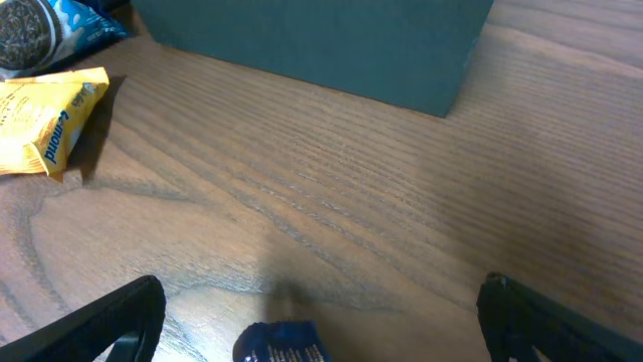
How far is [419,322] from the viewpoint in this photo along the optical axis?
137 mm

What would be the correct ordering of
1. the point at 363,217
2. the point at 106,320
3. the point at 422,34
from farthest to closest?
1. the point at 363,217
2. the point at 422,34
3. the point at 106,320

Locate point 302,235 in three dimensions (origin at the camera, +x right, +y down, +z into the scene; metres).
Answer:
(-0.008, 0.027, 0.158)

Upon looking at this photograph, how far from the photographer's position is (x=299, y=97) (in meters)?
0.199

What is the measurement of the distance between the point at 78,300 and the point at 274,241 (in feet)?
0.307

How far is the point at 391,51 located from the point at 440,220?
0.275 feet

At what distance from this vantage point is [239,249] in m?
0.156

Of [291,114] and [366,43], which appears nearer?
[366,43]

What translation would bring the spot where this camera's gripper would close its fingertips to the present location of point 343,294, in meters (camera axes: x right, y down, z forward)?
(0.011, 0.016, 0.049)

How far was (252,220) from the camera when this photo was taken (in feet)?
0.534

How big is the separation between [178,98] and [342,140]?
10.8 cm

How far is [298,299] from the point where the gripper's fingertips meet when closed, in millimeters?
53

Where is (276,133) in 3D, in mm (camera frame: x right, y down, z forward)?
(-24, -27, 187)

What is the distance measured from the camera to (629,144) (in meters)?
0.171

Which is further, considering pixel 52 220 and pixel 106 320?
pixel 52 220

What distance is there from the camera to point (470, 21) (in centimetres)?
12.5

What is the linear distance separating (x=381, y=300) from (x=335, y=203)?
0.165ft

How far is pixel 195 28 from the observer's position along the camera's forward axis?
199 mm

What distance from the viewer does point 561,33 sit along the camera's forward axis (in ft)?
0.698

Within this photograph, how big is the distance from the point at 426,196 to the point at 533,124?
79 mm

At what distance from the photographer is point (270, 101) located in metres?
0.199

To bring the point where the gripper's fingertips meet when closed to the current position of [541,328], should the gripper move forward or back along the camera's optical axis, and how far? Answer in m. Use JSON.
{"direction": "back", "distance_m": 0.027}

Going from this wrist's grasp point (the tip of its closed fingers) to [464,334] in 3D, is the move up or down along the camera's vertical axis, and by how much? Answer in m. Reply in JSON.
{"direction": "down", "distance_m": 0.029}

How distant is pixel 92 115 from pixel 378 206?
18.4 cm

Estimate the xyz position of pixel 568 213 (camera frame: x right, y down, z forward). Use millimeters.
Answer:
(120, 16, 155)

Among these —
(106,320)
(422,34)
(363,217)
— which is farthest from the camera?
(363,217)

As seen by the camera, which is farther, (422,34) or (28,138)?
(28,138)
